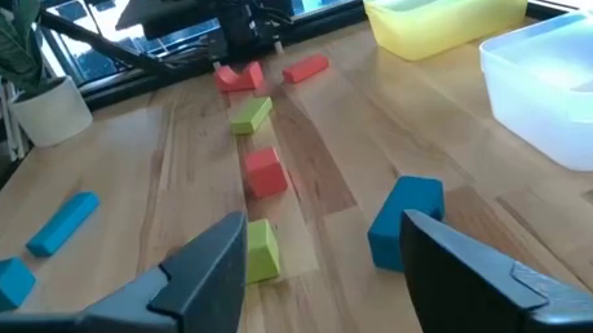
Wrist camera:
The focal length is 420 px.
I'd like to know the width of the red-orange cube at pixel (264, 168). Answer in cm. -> 3.2 cm
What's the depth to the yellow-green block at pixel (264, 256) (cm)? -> 28.2 cm
